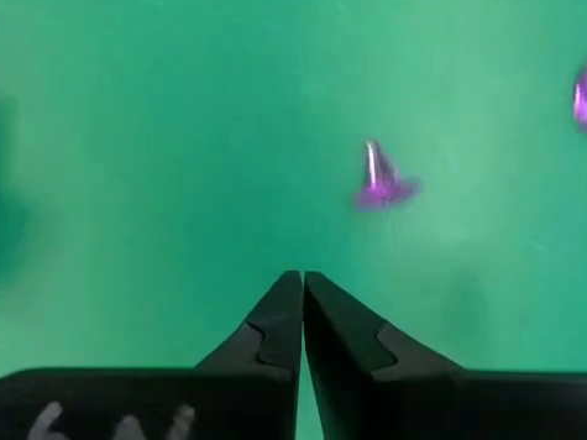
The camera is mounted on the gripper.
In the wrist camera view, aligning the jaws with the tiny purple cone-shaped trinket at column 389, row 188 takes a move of 3.4 centimetres right and 1.6 centimetres up.
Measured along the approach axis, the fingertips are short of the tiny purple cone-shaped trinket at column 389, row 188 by 4.2 centimetres.
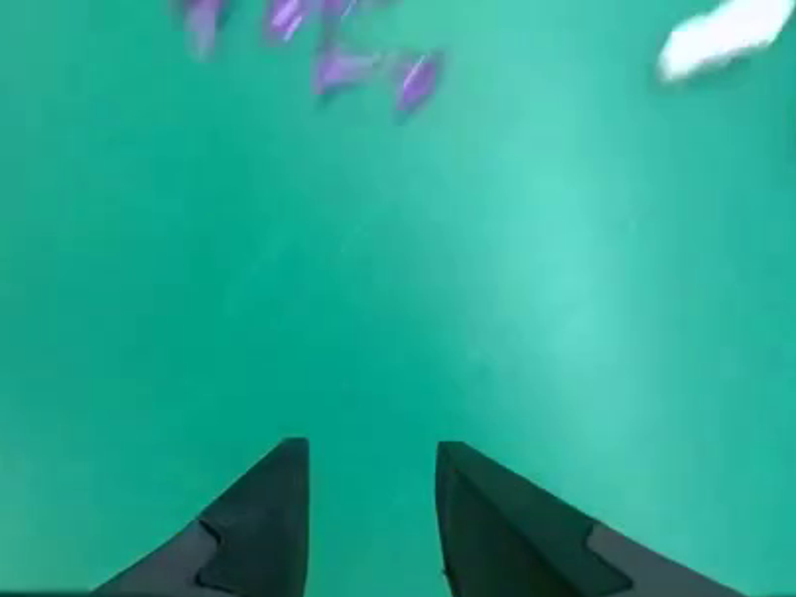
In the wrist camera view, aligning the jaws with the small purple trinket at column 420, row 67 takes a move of 2.8 centimetres right and 7.3 centimetres up.
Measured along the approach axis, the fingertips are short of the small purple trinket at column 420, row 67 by 16.4 centimetres.
